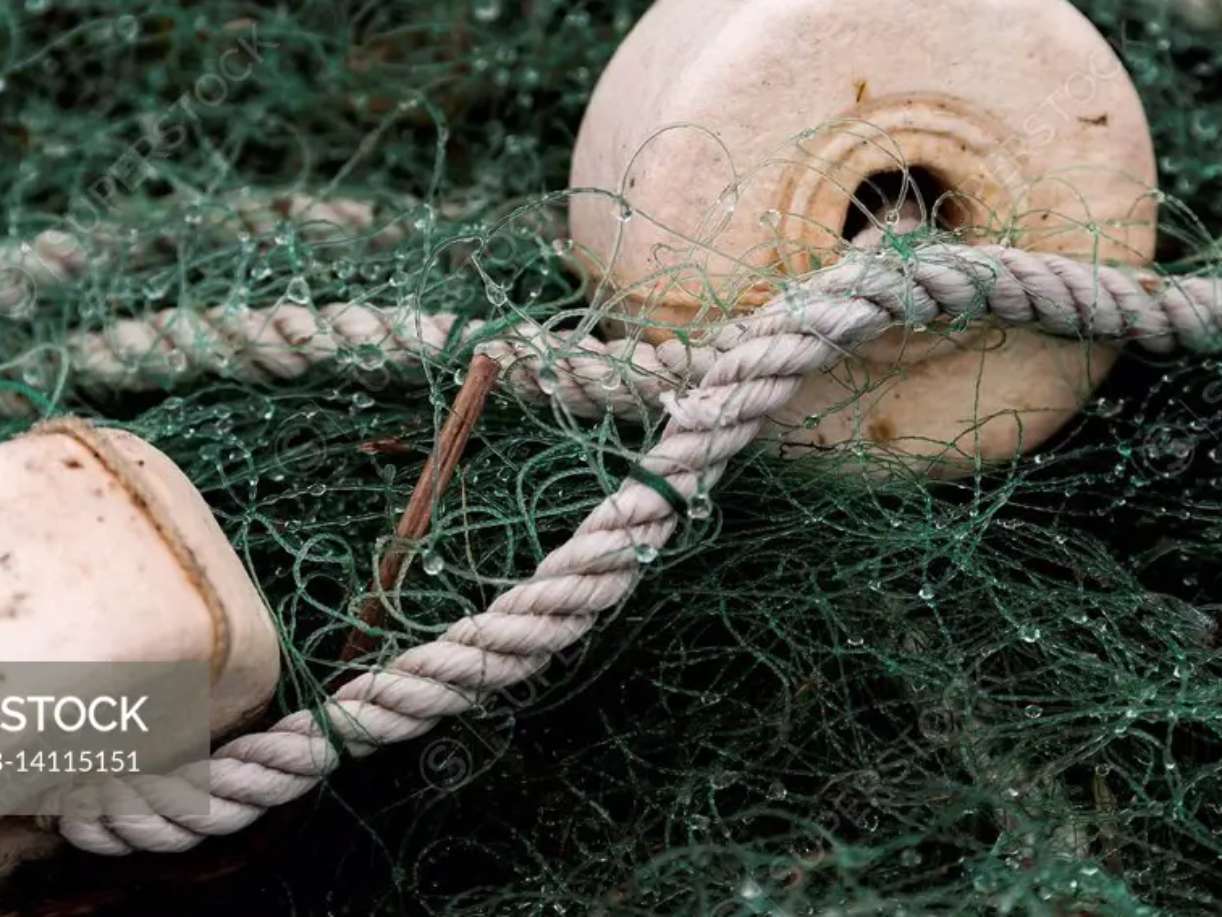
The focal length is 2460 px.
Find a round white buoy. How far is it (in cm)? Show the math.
Position in the image: (863, 160)
Opposite edges: (611, 67), (1146, 259)
Size in the image = √((1146 − 611)² + (259 − 67)²) = 568 px
Real size ≈ 9.0 cm
Distance from the camera = focal length × real size ÷ size in the image = 2460 × 9.0 ÷ 568 = 39.0 cm
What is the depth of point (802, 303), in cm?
36.0
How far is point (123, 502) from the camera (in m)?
0.339
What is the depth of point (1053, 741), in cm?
36.2
